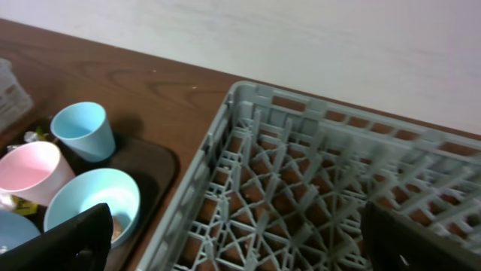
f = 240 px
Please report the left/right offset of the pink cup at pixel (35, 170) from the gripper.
30 cm to the left, approximately.

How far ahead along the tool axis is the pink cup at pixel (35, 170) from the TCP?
Approximately 23 cm.

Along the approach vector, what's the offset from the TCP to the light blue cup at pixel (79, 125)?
Still 30 cm.

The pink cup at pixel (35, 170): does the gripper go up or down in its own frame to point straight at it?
Move the gripper down.

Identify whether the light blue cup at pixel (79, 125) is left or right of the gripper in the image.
Left.

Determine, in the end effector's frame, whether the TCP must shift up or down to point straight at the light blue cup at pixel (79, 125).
Shift down.

